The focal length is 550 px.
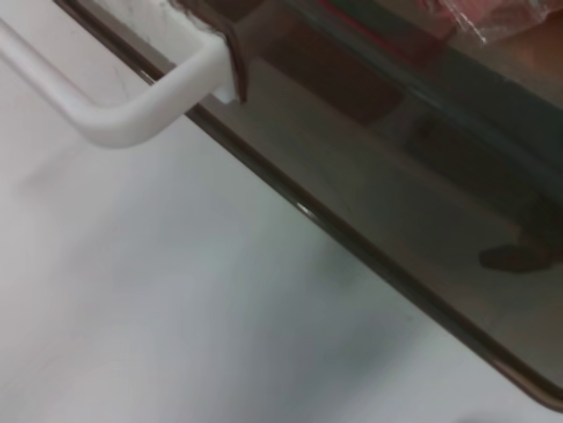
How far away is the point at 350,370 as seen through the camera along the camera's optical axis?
0.328 m

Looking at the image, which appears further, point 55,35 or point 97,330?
point 55,35

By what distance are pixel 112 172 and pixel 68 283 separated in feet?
0.251

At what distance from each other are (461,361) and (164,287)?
186 millimetres

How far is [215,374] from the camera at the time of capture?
326 mm

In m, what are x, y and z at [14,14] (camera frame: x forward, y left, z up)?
(0.419, 0.192, 0.146)

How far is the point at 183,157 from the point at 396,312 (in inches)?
6.65

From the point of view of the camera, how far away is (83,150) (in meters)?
0.369

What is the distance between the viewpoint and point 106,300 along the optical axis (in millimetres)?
339

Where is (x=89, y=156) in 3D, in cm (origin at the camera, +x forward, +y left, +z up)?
(36.7, 11.9, 3.4)

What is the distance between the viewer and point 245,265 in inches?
13.60

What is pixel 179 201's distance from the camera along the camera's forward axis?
1.166 ft

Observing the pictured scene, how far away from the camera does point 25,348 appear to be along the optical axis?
33.3cm

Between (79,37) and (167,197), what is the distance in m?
0.155

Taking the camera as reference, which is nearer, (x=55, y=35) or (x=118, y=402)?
(x=118, y=402)

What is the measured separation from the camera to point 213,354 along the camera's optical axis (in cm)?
32.9

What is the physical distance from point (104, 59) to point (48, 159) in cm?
9.0

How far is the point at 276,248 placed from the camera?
350mm

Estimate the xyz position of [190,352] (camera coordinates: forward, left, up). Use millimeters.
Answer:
(330, 46, -87)

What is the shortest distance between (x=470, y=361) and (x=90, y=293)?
234 mm
